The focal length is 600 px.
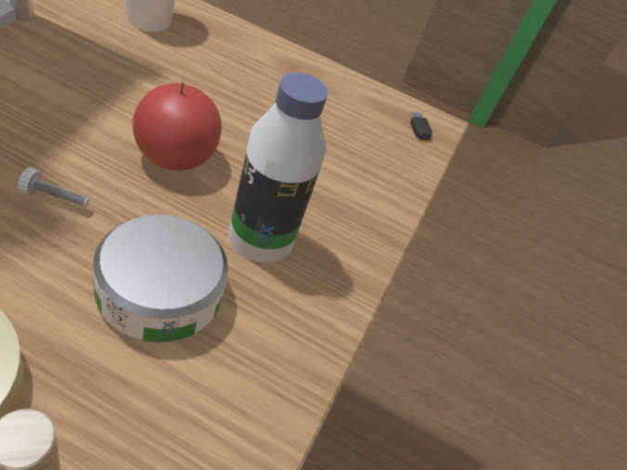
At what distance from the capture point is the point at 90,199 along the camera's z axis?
1.441ft

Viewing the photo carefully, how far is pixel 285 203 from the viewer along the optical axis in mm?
398

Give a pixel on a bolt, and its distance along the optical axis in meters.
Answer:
(36, 184), 0.420 meters

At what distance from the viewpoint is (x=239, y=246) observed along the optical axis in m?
0.437

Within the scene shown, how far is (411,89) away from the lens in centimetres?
192.4

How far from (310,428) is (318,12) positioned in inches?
78.12

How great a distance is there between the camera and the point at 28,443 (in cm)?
25.7

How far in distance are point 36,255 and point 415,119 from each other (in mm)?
378

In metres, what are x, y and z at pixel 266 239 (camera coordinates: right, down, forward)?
(-0.033, 0.003, 0.422)

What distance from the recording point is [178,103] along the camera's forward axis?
17.33 inches

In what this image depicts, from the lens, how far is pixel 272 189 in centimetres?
38.9

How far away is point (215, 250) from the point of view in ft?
1.284

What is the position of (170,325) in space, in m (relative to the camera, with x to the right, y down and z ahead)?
(-0.087, 0.055, 0.359)
